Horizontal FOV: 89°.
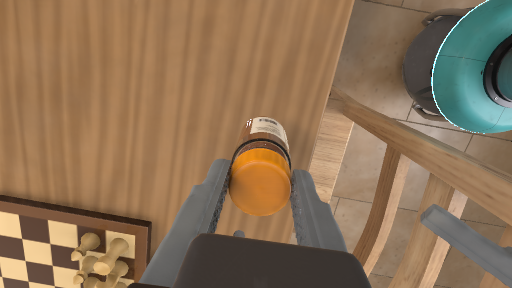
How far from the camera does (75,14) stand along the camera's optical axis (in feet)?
1.049

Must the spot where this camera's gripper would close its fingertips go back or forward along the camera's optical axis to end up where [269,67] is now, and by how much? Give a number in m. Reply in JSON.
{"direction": "forward", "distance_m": 0.162}

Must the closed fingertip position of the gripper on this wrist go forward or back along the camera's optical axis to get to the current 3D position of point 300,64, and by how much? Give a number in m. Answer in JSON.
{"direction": "forward", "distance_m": 0.159}

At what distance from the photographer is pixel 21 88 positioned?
13.92 inches

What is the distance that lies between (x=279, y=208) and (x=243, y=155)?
0.039 m

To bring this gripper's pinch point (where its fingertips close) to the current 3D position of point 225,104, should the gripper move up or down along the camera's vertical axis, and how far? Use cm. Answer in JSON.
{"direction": "up", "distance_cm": 7.3}

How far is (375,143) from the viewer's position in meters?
1.141

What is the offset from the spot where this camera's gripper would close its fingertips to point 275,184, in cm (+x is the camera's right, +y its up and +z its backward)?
(0.8, -0.3, 1.4)

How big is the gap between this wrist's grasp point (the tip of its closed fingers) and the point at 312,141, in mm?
206

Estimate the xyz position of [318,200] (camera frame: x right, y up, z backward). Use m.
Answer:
(0.031, -0.028, -0.129)

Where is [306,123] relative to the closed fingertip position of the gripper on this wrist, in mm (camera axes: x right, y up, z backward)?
(64, 48, -183)

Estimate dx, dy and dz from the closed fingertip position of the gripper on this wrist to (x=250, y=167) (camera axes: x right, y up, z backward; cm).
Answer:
(-0.6, 0.7, 1.7)

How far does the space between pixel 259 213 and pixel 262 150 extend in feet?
0.126

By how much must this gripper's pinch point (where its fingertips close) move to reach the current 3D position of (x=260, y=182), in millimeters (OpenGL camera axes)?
(0, -2, 14)

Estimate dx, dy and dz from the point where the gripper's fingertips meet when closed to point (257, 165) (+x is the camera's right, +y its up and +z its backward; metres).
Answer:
(-0.002, 0.008, 0.018)

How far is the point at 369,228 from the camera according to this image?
0.501 meters

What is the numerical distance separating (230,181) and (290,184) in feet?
0.115

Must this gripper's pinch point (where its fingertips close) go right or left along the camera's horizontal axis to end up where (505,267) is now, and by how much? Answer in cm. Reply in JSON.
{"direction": "right", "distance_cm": 11.4}

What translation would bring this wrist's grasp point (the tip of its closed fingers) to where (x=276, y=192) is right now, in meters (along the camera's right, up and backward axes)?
(0.009, -0.008, 0.013)

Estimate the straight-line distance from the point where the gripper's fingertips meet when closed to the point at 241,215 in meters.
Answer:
0.253
